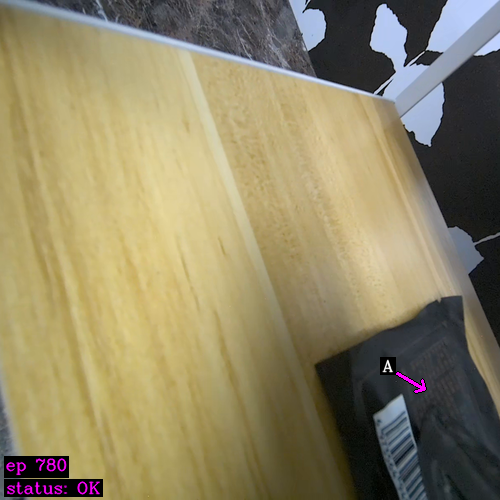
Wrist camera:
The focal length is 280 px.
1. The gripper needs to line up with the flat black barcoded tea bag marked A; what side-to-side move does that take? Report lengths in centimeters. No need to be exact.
About 5 centimeters to the right, I think.
